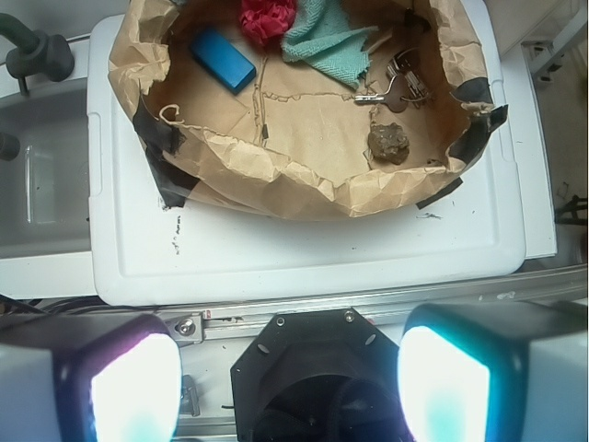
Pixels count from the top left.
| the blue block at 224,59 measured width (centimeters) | 3 |
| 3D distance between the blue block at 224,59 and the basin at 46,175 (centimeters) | 22 |
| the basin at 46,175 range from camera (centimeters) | 30 |
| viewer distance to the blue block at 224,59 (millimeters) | 281 |
